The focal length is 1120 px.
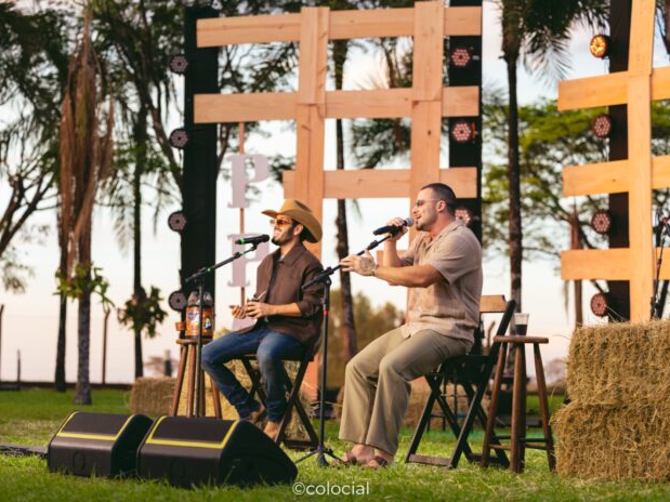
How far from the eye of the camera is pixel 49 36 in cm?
1953

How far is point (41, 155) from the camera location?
20373 mm

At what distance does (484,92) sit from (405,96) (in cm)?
1050

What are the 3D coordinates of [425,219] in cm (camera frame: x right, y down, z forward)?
(46, -16, 560)

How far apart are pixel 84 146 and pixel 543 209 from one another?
36.7ft

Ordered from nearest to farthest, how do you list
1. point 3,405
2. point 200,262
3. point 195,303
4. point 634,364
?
point 634,364 < point 195,303 < point 200,262 < point 3,405

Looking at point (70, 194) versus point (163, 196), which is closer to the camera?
point (70, 194)

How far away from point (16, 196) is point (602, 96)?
13558 mm

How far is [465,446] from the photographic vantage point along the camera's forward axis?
556 cm

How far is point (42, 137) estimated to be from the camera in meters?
19.8

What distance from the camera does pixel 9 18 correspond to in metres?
18.9

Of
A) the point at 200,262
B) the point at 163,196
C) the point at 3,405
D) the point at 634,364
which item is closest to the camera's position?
the point at 634,364

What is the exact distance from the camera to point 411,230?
31.1ft

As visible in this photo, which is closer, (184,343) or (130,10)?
(184,343)

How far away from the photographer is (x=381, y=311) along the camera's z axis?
30.7 m

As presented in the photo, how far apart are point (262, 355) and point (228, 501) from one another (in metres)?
2.07

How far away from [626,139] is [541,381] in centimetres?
468

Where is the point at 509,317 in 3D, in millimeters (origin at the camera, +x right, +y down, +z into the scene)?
(859, 328, 5519)

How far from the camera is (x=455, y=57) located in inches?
380

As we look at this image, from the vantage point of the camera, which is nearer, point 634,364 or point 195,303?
point 634,364

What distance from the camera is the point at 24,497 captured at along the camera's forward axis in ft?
13.6

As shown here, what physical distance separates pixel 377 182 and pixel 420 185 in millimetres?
391

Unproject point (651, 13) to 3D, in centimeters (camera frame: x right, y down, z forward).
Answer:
(266, -200, 944)
